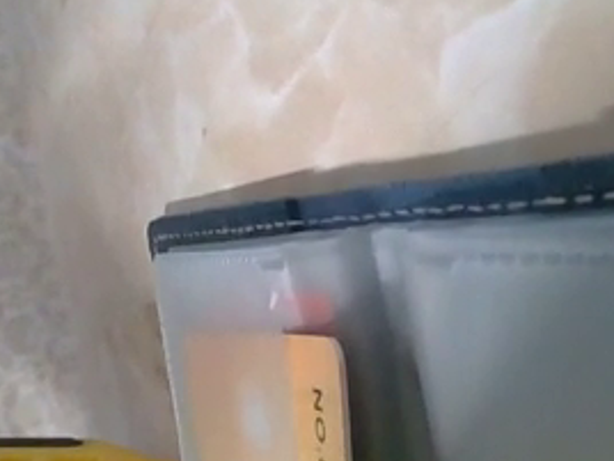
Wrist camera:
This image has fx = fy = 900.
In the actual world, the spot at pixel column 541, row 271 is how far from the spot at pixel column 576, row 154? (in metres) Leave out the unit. 0.010
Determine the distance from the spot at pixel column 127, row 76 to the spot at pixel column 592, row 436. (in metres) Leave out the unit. 0.117
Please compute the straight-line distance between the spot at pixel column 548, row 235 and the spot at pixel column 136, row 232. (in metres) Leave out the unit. 0.117
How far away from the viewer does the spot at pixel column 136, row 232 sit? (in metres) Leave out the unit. 0.177
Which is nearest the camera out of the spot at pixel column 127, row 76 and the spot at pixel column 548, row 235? spot at pixel column 548, row 235
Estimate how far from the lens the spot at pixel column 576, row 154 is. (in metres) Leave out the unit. 0.071
